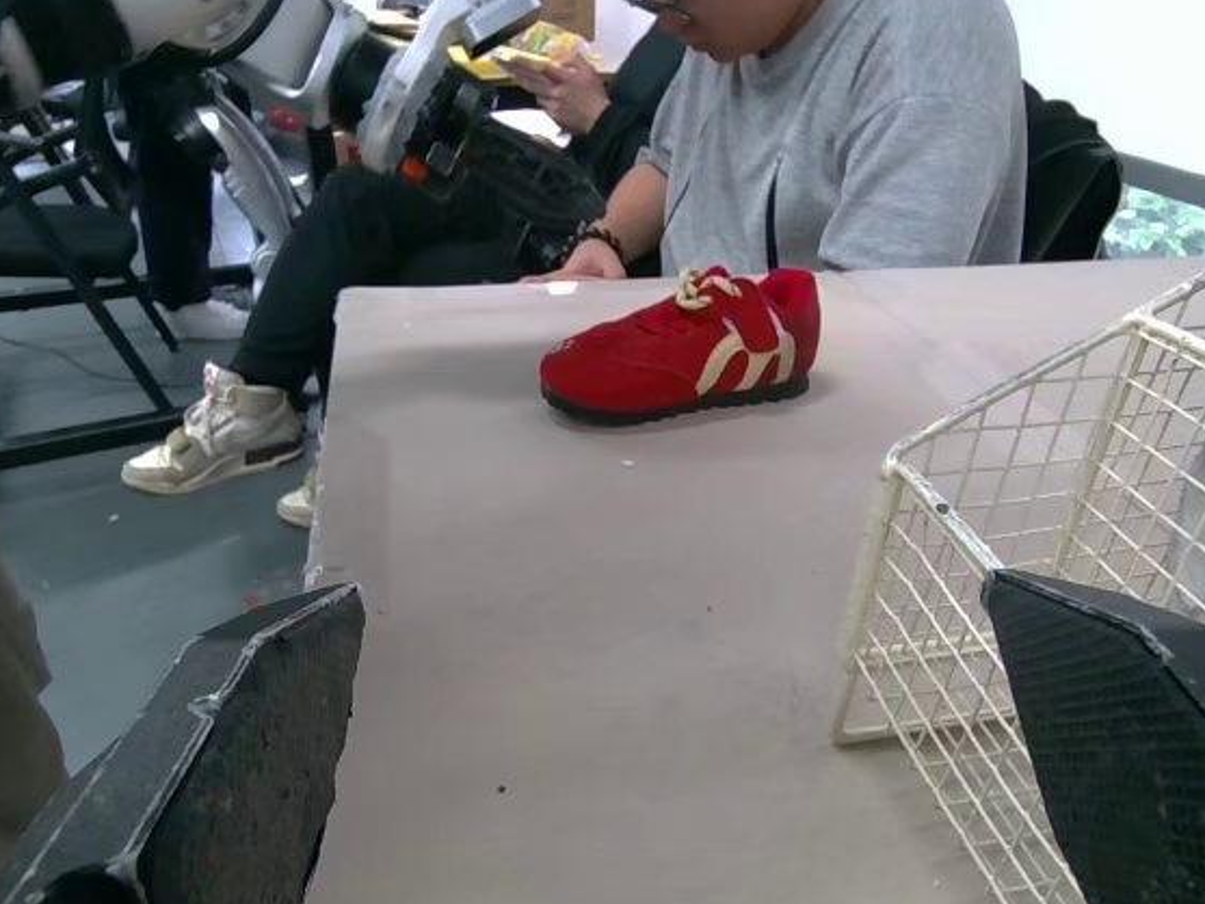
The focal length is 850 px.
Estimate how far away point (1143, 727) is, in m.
0.071
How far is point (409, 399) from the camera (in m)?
0.452
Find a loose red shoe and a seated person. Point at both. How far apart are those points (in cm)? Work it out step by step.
Loose red shoe: pixel (680, 344), depth ~ 43.3 cm
Seated person: pixel (842, 122), depth ~ 80.0 cm
Offset in the image plane ~ 34.2 cm
Depth offset = 80.0 - 43.3 = 36.7 cm
Distance = sqrt(offset in the image plane**2 + depth offset**2) = sqrt(34.2**2 + 36.7**2) = 50.2 cm
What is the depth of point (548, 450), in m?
0.414
